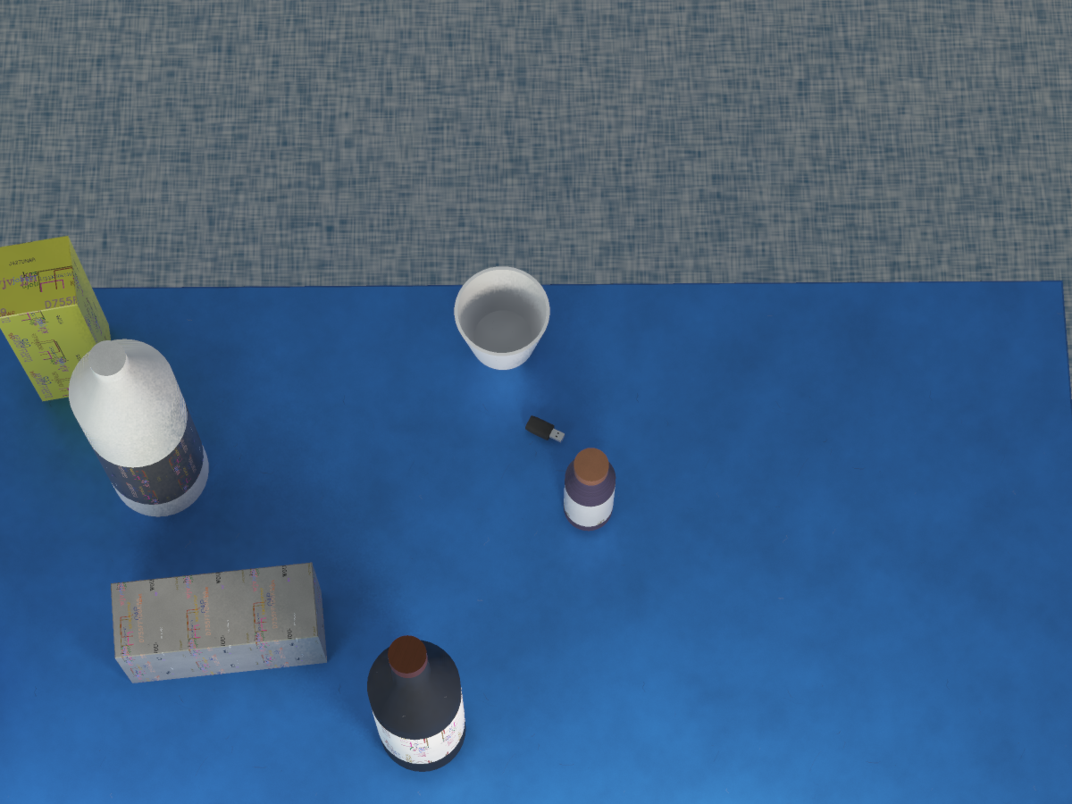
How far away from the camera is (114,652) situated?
2.193 meters

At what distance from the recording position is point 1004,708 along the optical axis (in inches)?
89.89

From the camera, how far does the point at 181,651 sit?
86.40 inches

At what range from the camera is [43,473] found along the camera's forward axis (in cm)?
234.9

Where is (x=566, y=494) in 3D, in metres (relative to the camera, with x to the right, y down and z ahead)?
(0.027, 0.081, 2.267)

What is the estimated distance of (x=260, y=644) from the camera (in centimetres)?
220.1

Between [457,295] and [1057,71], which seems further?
[1057,71]

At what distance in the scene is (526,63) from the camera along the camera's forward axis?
3.272m

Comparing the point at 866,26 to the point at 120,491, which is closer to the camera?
the point at 120,491

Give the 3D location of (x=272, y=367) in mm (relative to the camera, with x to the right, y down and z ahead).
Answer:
(-243, -32, 2381)

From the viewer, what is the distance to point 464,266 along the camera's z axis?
3.186 metres

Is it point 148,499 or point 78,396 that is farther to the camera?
point 148,499

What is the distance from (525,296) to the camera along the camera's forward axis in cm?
235.8

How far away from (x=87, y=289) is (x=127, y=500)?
0.644ft

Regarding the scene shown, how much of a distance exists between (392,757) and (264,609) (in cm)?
17.8

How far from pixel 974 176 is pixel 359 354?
44.28 inches

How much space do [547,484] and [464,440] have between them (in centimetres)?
8.6
